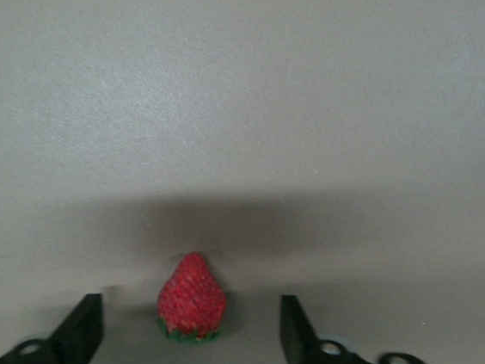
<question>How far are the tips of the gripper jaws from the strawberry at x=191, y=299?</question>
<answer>2.1 centimeters</answer>
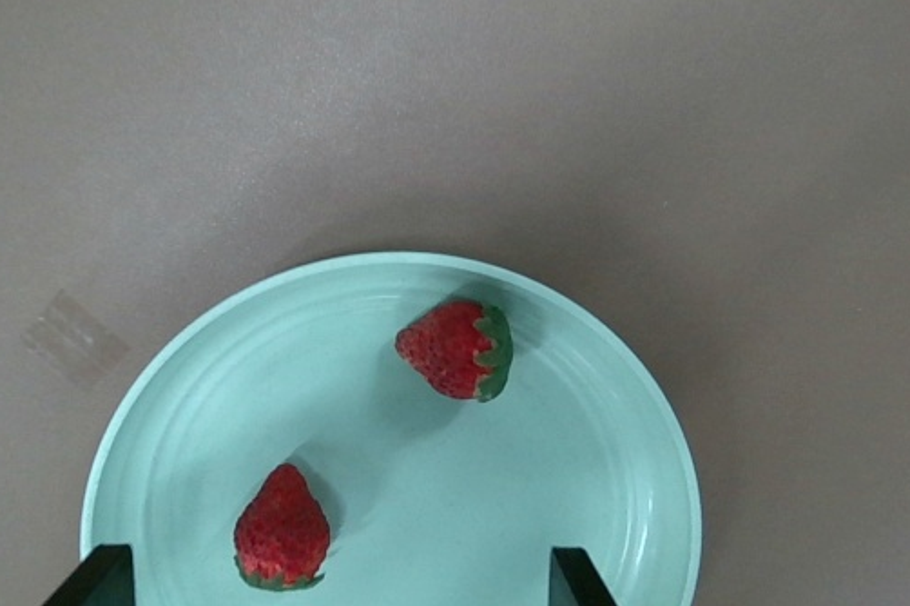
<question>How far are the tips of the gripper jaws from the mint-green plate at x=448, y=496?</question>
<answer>8.2 centimeters</answer>
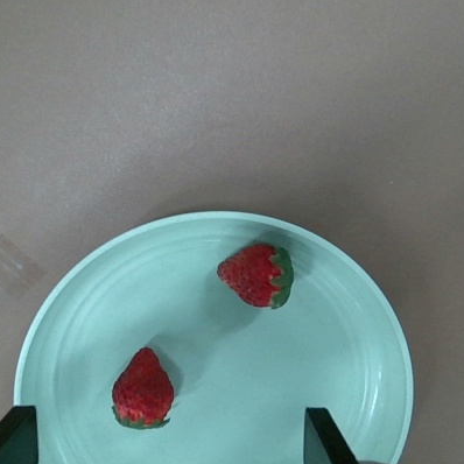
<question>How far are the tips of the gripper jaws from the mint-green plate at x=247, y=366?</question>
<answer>8.3 centimeters</answer>
